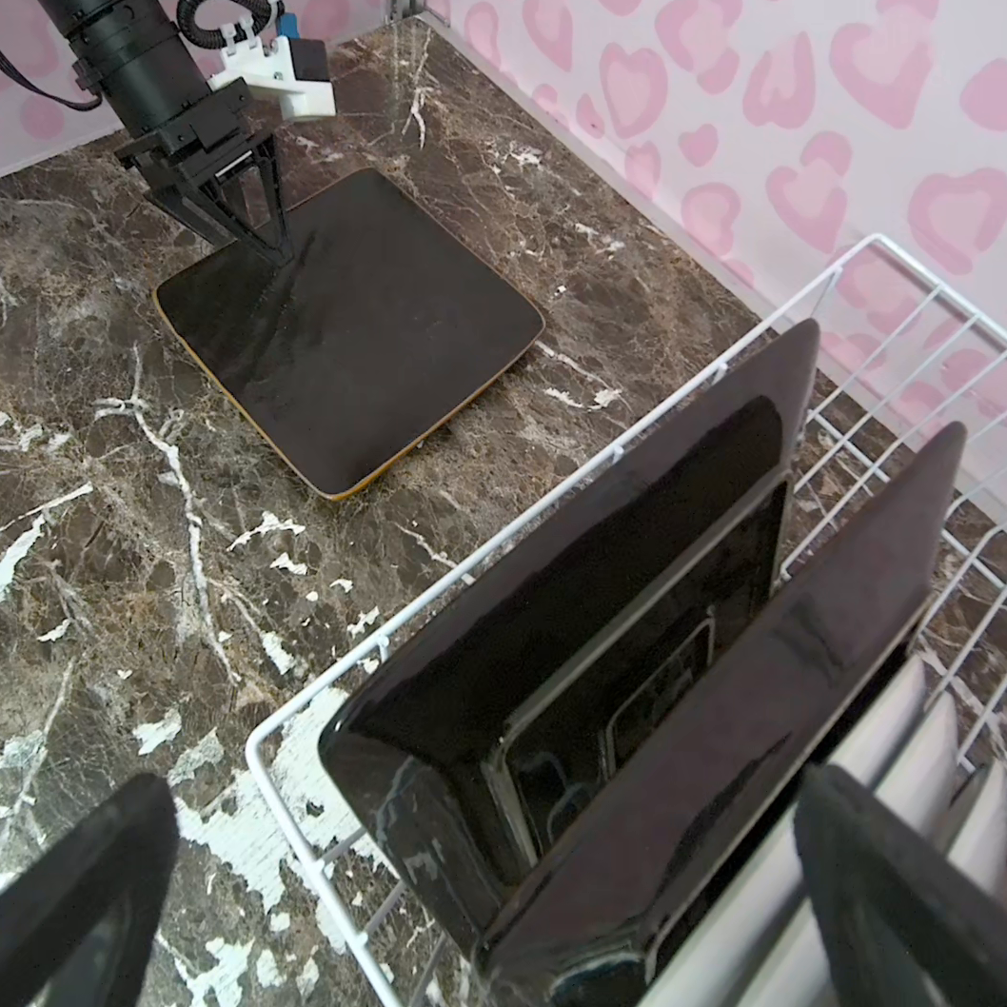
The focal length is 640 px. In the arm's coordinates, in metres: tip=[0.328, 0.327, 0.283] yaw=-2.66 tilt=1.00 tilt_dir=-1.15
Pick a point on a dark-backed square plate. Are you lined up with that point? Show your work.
Dark-backed square plate: pixel (352, 341)
Spot straight below the gripper: (423, 828)
Offset right in the image ≈ -0.061 m
Offset up in the image ≈ 0.273 m
Image right, in the arm's axes = (cos(yaw), sin(yaw)) = (cos(-2.66), sin(-2.66)) = (-0.886, -0.463)
Image up, in the arm's axes = (-sin(yaw), cos(yaw)) = (0.463, -0.886)
Move = offset right × image right + offset up × image up = -0.061 × (-0.886, -0.463) + 0.273 × (0.463, -0.886) = (0.180, -0.214) m
Goal = tip + move = (0.328, 0.327) + (0.180, -0.214) = (0.508, 0.113) m
Length of the move = √(0.180² + (-0.214)²) = 0.280 m
Lined up (within 0.02 m)? 0.280 ≥ 0.02, so no
